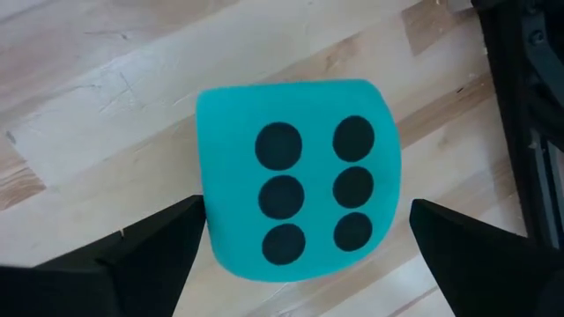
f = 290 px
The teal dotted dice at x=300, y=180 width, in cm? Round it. About 8cm.
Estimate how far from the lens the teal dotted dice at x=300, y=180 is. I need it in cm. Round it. Depth: 11cm.
